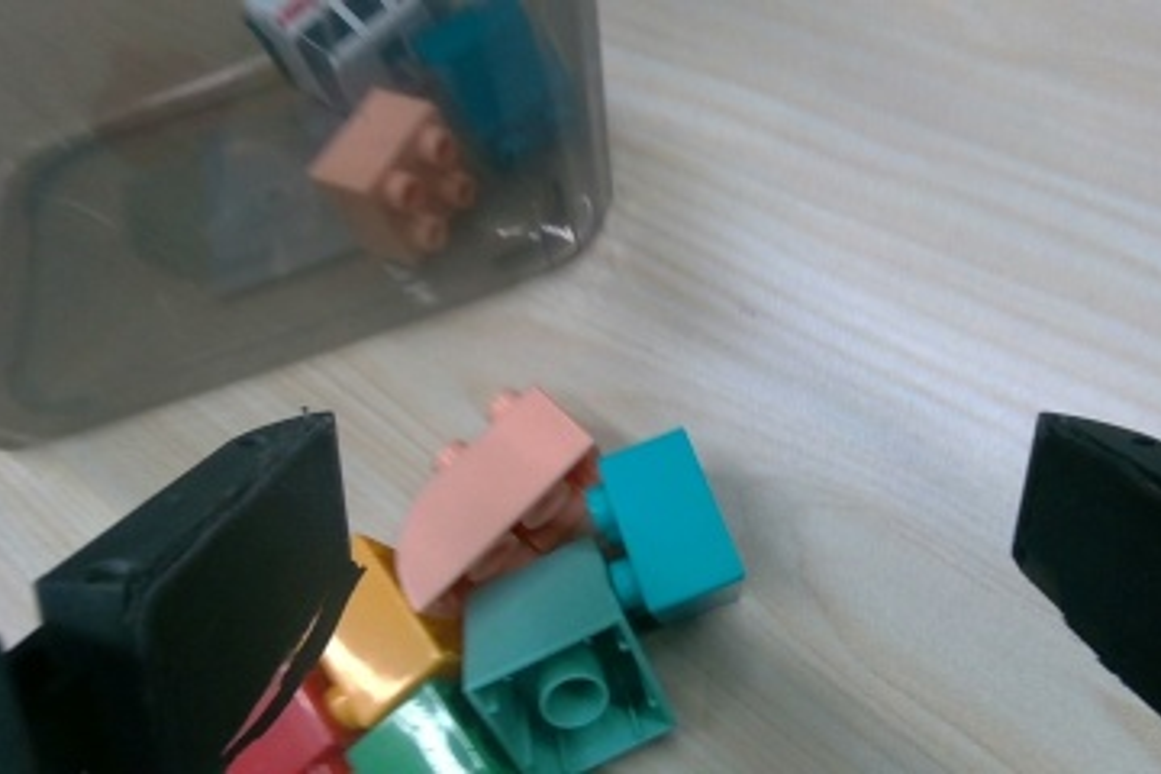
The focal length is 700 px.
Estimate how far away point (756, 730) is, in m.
0.15
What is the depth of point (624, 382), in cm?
18.1
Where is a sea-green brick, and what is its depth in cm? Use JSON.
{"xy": [559, 656], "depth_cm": 13.5}
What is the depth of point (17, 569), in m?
0.18
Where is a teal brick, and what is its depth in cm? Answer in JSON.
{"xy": [669, 524], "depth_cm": 13.4}
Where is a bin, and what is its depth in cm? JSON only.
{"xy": [95, 324], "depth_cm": 21.0}
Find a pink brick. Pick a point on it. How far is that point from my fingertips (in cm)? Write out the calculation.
Where the fingertips would meet: at (673, 427), depth ≈ 11.2 cm
Pink brick: at (395, 172), depth ≈ 17.8 cm
Ahead = object depth − fingertip depth = 17.8 − 11.2 = 6.6 cm
Right of the fingertips ≈ -6.6 cm
Down from the fingertips ≈ -6.1 cm
Total distance = √(ahead² + right² + down²) = √(6.6² + (-6.6)² + (-6.1)²) = 11.2 cm
